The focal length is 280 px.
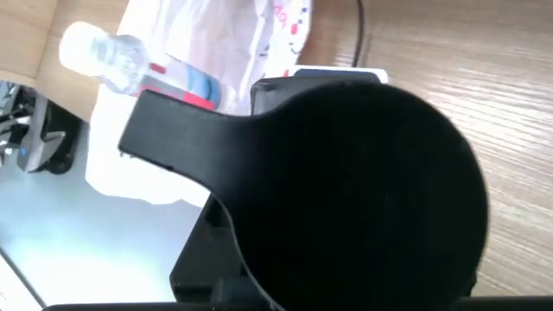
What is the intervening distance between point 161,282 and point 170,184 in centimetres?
129.2

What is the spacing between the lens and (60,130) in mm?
1696

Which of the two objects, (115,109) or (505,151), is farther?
(115,109)

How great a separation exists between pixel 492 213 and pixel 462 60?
0.140 meters

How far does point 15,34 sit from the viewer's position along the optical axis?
0.606m

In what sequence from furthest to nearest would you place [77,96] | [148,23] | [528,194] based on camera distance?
1. [77,96]
2. [148,23]
3. [528,194]

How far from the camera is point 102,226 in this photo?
1.604m

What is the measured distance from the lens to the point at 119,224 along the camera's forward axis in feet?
5.069

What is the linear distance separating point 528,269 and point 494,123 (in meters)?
0.120

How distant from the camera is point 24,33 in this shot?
2.022 ft

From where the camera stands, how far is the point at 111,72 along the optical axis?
9.40 inches

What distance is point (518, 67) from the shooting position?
0.799 feet

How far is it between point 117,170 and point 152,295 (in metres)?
1.313

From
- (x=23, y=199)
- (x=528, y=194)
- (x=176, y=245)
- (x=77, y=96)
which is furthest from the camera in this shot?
(x=23, y=199)

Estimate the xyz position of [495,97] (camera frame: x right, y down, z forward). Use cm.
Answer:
(19.2, -5.0, 24.8)

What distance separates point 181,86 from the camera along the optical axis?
0.942 feet

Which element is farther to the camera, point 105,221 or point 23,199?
point 23,199

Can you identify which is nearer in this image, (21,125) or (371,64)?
(371,64)

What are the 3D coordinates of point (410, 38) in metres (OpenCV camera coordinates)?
(0.135, -0.118, 0.286)

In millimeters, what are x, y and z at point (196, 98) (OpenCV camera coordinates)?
(-88, -61, 312)

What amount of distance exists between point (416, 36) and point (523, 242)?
205mm

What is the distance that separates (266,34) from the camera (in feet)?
1.202

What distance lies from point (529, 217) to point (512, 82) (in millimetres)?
114
